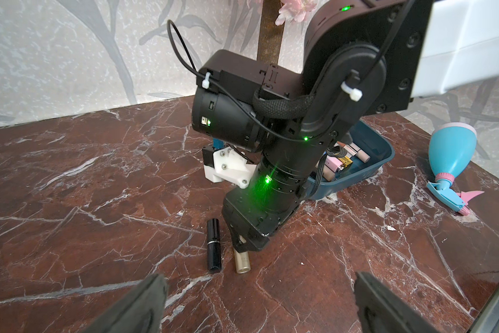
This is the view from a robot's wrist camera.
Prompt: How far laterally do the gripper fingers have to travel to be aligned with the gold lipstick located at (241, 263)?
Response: left 2.4 cm

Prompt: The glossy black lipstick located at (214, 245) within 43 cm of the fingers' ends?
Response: yes

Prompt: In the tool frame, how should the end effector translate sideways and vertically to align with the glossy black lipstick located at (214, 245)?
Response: left 6.6 cm and down 13.5 cm

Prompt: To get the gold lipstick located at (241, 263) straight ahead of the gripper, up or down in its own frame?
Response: down

